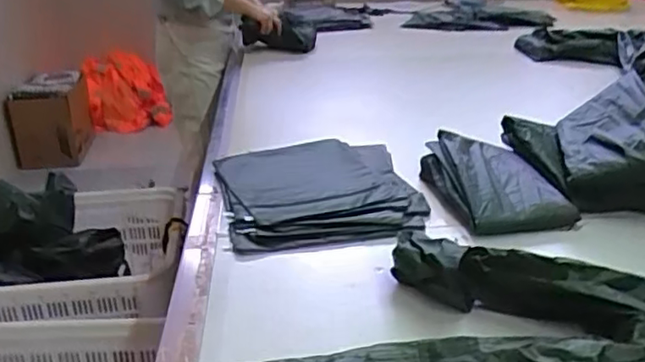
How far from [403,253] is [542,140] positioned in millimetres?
566

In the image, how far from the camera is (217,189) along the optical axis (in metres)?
1.158

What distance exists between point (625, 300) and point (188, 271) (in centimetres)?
58.1

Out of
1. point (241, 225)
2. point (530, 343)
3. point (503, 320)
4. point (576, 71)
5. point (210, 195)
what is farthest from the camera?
point (576, 71)

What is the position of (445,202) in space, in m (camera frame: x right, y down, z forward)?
(0.205, 0.036, 1.043)

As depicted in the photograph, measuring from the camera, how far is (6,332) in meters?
1.455

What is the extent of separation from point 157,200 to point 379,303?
134.8cm

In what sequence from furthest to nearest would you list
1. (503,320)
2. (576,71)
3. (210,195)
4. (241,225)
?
(576,71) → (210,195) → (241,225) → (503,320)

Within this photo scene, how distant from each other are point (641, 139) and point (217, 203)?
713mm

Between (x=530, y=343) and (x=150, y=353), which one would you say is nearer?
(x=530, y=343)

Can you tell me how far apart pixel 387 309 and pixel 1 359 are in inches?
42.72

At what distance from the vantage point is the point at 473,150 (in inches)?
45.67

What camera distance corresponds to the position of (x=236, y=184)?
3.783ft

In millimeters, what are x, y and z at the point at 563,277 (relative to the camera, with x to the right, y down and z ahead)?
(284, 114, 736)

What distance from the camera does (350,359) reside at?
0.668 m

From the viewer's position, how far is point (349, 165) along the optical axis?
47.38 inches

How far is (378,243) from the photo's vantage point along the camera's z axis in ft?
3.079

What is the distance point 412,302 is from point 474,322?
0.085 m

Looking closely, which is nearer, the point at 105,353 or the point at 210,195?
the point at 210,195

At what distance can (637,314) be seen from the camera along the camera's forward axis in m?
0.675

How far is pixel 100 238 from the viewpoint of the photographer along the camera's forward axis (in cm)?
196.2

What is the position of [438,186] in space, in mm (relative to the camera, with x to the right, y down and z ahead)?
(209, 10, 1132)

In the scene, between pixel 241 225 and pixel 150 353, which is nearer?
pixel 241 225
